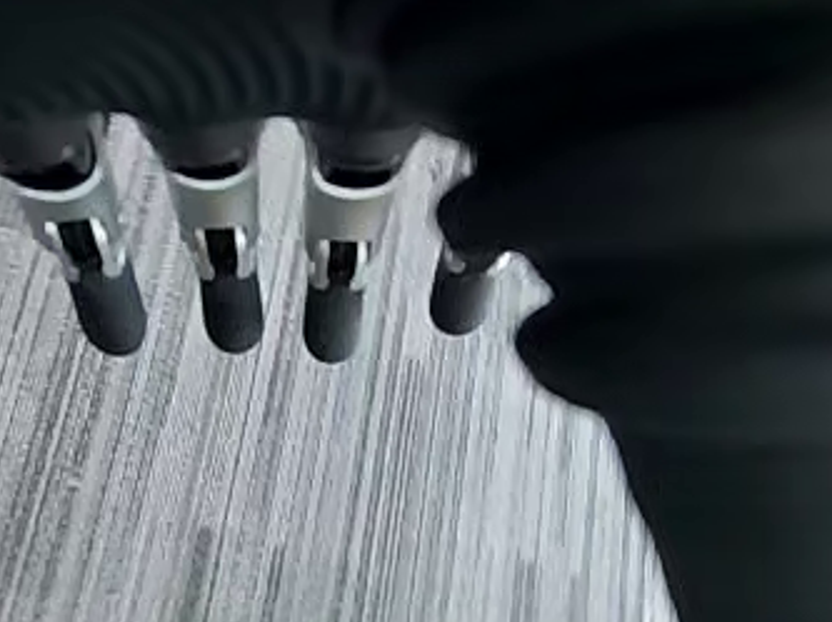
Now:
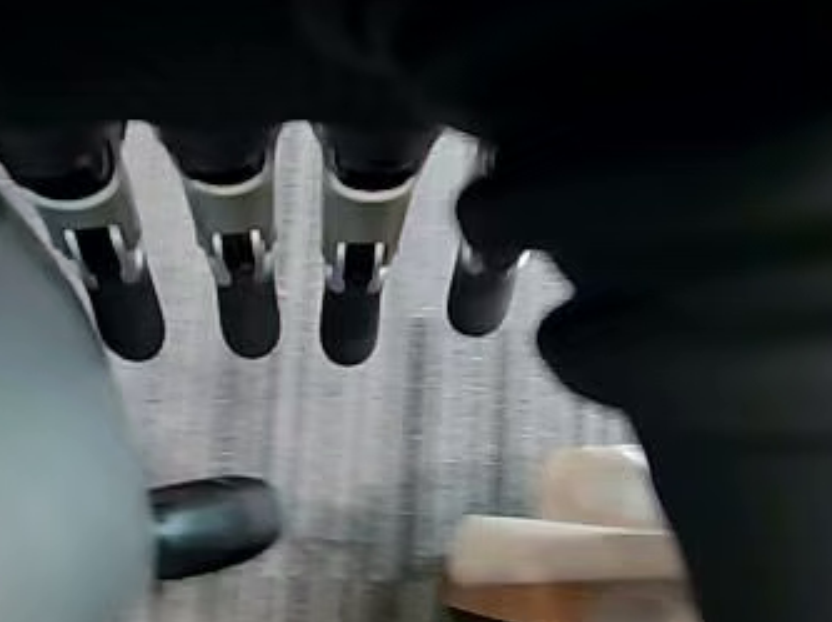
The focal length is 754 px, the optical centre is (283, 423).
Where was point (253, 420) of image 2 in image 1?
[22, 611]
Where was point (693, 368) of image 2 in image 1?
on the gripper
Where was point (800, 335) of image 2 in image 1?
on the gripper
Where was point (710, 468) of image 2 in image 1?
on the gripper
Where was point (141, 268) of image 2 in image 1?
on the gripper
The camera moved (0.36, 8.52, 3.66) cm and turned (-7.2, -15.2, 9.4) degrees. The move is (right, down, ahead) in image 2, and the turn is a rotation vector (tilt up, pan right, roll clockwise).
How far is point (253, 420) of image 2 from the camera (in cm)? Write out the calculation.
Match in image 1: (22, 611)
Lens distortion: small
Corrected for the turn = (22, 611) rotated by (7.2, 15.2, -9.4) degrees = (258, 528)
Parallax in y = 528 - 420 = 108 px
Pixels from centre = 528 - 423 = 105 px
Depth = (focal length * move down - pixels from centre * move ahead) / parallax = (754 * 8.52 - 105 * 3.66) / 108 = (6424.08 - 384.3) / 108 = 6039.78 / 108 = 55.9 cm
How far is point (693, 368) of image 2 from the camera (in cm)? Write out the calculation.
Match in image 1: it moves with the camera, so can't triangulate
Estimated depth: about 6.2 cm
